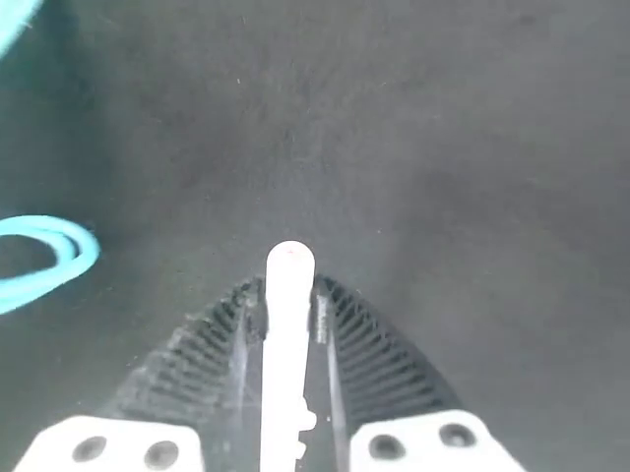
Please tell me whether the surface at (496, 30) or the surface at (107, 452) is farther from the camera.
surface at (496, 30)

The surface at (600, 414): less than 20in from camera? (Y/N)
Y

Estimate the extra distance from the camera to the surface at (129, 156) compared with the surface at (355, 383). In inches, please. Leave out the unit.
4.2

From where this photo was taken, how far away is the surface at (216, 263)? In inches, please. Leave out the unit.
8.3

